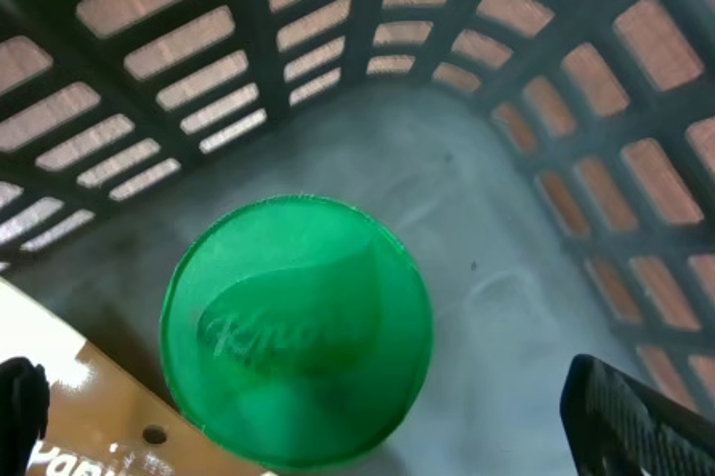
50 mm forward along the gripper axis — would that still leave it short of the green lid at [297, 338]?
No

